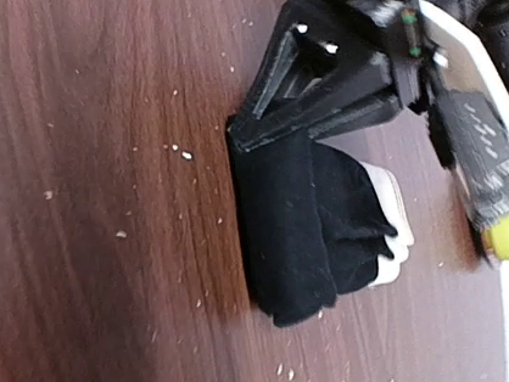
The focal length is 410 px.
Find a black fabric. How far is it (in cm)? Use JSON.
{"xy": [314, 224], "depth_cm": 18.8}
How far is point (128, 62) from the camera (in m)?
0.18
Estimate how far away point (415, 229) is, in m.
0.34
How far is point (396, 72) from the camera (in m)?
0.16
